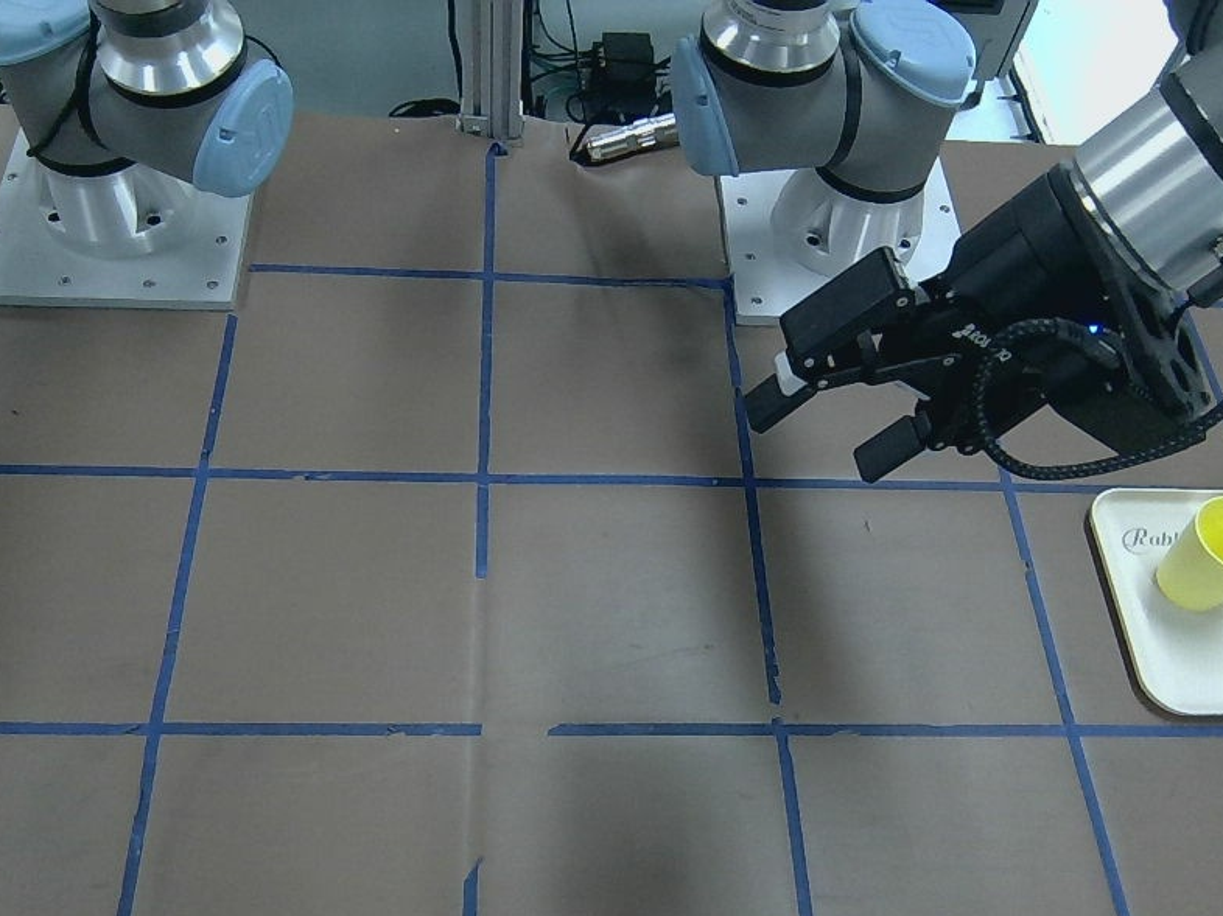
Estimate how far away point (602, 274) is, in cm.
109.7
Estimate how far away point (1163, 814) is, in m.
0.843
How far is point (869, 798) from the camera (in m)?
0.838
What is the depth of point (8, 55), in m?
0.893
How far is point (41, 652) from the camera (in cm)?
86.8
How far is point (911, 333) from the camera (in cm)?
49.0
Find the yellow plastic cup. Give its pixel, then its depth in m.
(1222, 551), 0.916 m
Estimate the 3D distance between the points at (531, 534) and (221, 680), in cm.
28.3
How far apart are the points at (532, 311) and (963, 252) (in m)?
0.645
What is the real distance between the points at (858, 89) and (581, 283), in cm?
31.1
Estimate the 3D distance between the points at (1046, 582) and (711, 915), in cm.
42.2
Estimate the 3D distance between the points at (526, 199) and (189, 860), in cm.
74.0
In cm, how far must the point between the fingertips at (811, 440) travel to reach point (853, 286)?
10.7
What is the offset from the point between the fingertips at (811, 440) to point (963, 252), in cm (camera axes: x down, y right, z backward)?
-7.1, 4.5, 9.4
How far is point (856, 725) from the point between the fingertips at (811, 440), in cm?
37.1
